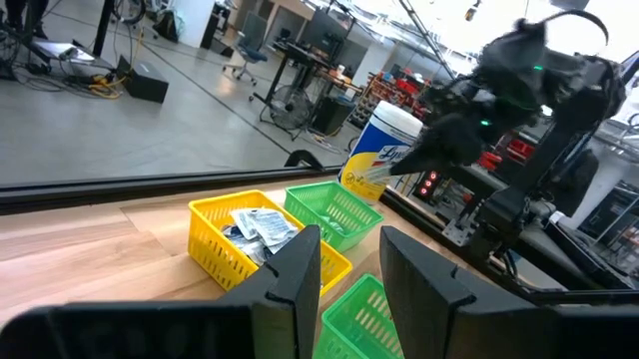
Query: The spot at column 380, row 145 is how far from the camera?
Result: 69.1 centimetres
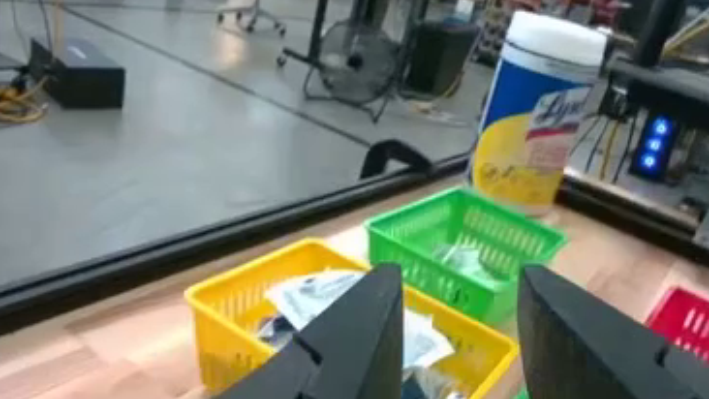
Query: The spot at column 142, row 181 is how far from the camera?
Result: 247.4 centimetres
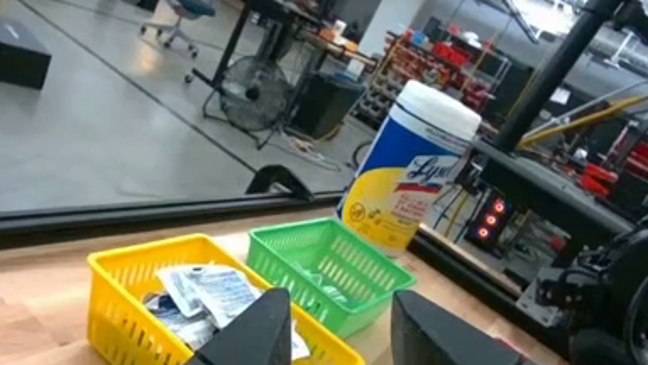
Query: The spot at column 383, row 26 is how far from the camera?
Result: 491.8 centimetres
